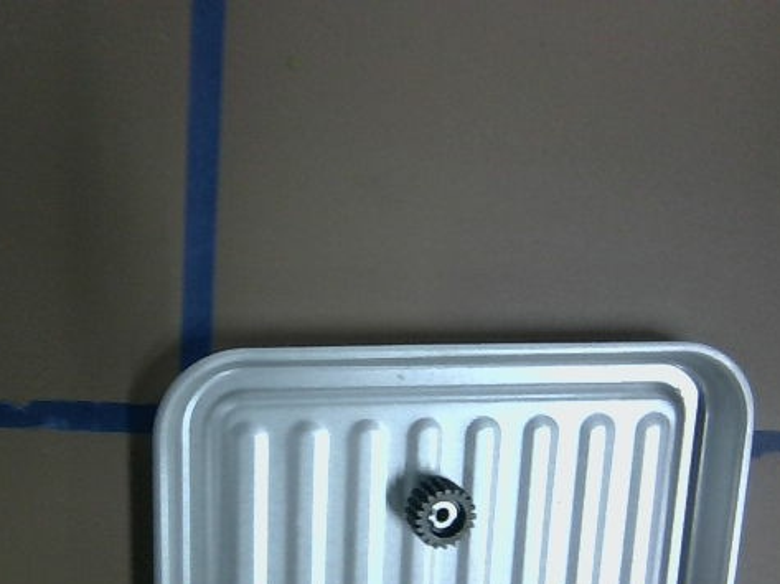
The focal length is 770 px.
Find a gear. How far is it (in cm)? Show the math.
Pixel: (442, 512)
Opposite edges: (415, 486), (463, 534)
Apparent span = sqrt((463 - 415)^2 + (534 - 486)^2) = 68 px
True span ≈ 2.3 cm
Distance = focal length * true span / apparent span = 770 * 2.3 / 68 = 26.0 cm
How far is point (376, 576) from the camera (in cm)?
27.1
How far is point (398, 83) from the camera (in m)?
0.246
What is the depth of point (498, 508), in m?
0.271
